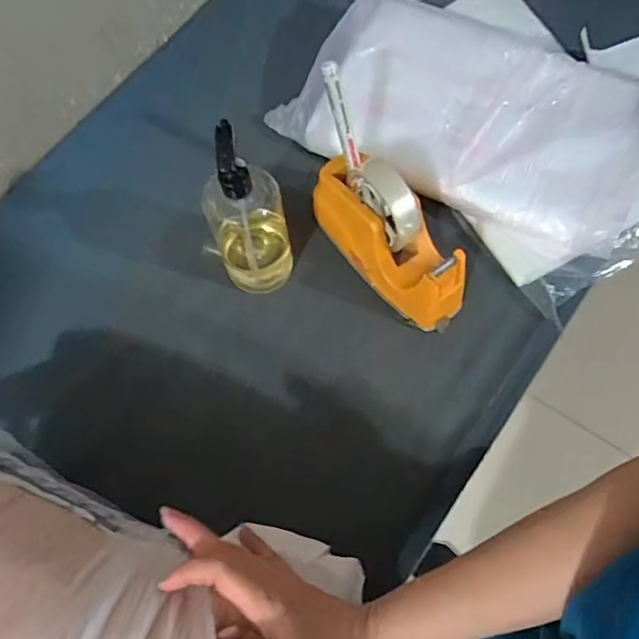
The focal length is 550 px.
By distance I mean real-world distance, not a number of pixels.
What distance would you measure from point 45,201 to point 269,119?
268mm

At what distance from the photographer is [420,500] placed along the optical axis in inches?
21.04

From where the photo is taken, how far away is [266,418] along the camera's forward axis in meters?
0.558

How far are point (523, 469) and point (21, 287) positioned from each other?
1144mm

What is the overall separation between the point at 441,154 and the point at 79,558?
52.3cm

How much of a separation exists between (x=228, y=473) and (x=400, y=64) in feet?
1.627

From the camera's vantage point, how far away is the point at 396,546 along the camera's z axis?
531 mm

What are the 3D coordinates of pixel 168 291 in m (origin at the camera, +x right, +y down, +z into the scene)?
(-0.160, -0.028, 0.606)

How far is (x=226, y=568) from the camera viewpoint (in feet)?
1.124

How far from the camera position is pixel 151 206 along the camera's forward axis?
0.655 metres

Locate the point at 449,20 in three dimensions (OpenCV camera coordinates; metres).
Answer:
(0.156, -0.354, 0.684)

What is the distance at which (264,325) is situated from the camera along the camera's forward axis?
585 mm

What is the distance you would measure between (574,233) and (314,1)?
474 mm

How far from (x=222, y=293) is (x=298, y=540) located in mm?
272

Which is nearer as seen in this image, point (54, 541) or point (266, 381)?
point (54, 541)

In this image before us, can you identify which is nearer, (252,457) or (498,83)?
(252,457)

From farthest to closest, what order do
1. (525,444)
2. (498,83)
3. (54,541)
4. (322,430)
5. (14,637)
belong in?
(525,444)
(498,83)
(322,430)
(54,541)
(14,637)

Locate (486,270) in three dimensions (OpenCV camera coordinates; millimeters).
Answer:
(179, -52, 591)

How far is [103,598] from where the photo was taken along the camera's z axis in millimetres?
341

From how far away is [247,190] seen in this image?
0.492m

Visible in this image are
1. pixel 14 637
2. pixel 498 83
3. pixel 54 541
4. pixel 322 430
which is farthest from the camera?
pixel 498 83

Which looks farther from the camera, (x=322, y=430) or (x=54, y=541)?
(x=322, y=430)

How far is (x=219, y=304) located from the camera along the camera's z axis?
1.954 feet
